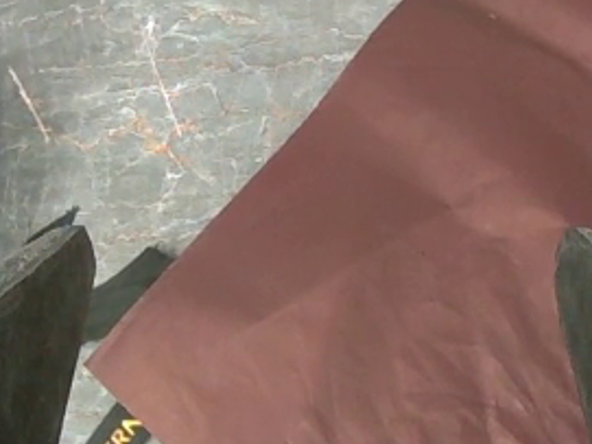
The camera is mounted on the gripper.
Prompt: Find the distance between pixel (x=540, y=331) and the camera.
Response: 36.7 cm

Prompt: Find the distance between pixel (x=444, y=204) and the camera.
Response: 39.7 cm

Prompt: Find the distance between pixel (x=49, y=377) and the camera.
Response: 13.2 cm

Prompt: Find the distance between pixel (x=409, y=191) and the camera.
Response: 40.5 cm

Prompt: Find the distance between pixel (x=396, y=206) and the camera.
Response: 40.5 cm

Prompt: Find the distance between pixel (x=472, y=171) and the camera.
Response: 39.7 cm

